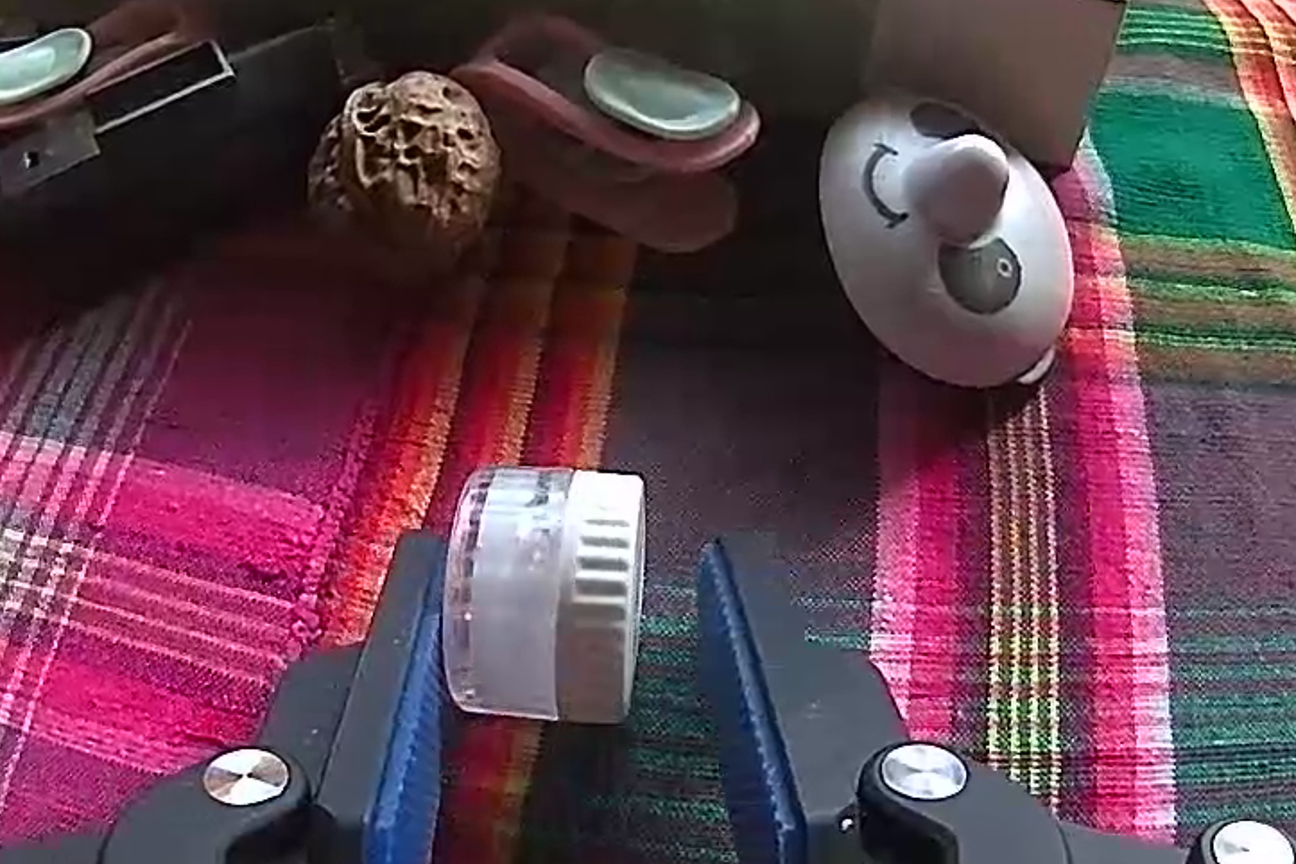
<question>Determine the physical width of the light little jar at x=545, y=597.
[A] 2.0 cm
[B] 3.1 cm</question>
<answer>[A]</answer>
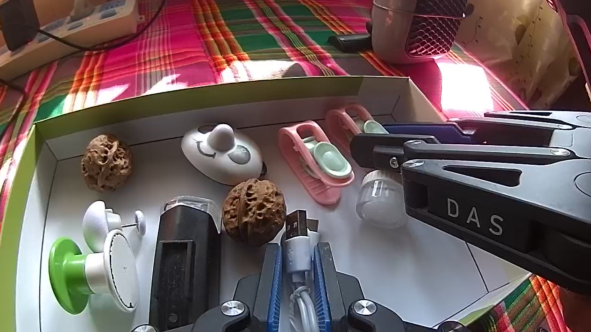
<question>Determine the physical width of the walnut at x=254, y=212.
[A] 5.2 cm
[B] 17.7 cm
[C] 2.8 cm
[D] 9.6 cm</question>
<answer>[C]</answer>
